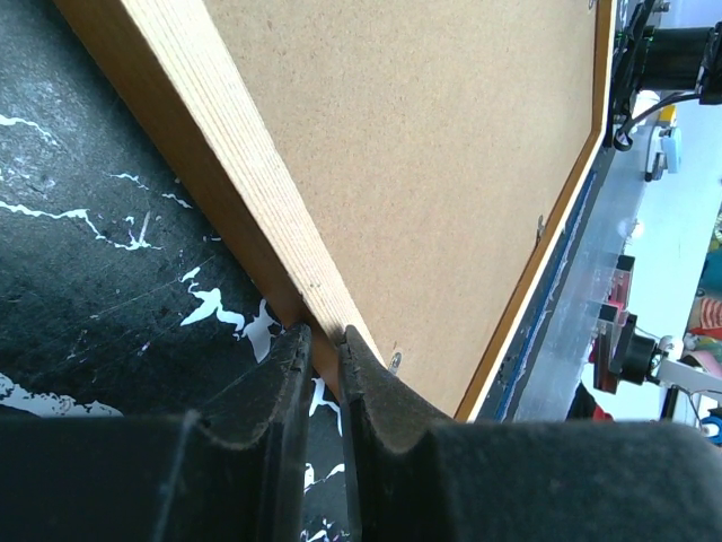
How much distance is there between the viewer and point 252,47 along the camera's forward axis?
114 millimetres

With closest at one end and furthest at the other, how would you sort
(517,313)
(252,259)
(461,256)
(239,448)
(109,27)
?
(239,448)
(109,27)
(252,259)
(461,256)
(517,313)

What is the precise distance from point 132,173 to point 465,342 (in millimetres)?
216

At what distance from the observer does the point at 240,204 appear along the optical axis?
0.11m

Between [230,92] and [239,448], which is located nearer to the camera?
[239,448]

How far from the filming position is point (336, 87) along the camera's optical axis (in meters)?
0.14

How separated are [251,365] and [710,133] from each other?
295.6 centimetres

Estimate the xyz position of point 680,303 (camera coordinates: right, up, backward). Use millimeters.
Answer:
(1459, -148, -2304)

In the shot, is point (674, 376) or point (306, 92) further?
point (674, 376)

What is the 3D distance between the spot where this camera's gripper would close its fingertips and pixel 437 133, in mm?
99

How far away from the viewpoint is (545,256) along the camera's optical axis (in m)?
0.36

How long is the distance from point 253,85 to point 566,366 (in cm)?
70.6

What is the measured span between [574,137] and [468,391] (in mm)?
212

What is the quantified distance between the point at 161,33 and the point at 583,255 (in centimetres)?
60.0

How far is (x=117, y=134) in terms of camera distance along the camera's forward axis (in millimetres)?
96

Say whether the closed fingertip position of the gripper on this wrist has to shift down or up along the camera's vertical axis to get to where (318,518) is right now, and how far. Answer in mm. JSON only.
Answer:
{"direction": "down", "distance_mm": 88}

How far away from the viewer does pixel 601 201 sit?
0.61 m

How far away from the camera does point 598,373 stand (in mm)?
1121

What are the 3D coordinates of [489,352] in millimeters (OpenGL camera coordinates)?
(81, -52, -314)

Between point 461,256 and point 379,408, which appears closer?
point 379,408

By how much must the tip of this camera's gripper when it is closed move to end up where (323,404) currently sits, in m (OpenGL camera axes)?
(-0.003, -0.033, -0.040)

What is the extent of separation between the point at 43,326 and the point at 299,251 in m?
0.06

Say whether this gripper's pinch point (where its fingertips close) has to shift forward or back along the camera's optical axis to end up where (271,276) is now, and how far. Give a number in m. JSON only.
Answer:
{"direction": "back", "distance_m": 0.019}

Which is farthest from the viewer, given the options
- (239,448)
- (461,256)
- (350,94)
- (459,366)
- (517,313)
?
(517,313)

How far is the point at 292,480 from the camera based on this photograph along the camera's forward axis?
0.326 feet

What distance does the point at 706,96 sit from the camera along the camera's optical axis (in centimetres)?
51.7

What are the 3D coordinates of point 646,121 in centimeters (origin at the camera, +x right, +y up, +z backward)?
(44.9, 23.5, -79.3)
